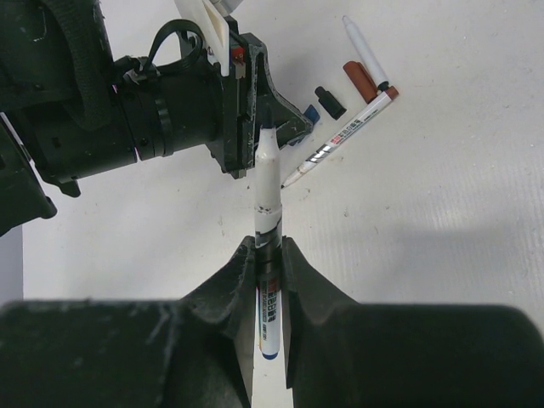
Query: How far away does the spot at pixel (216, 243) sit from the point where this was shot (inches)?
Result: The depth is 14.7 inches.
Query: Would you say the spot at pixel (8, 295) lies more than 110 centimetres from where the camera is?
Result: nope
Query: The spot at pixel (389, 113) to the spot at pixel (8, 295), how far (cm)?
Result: Somewhere around 83.3 centimetres.
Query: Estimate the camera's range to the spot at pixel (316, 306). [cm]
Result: 7.5 centimetres or so.
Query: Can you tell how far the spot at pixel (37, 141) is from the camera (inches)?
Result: 7.0 inches.
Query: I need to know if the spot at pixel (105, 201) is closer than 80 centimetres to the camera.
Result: yep
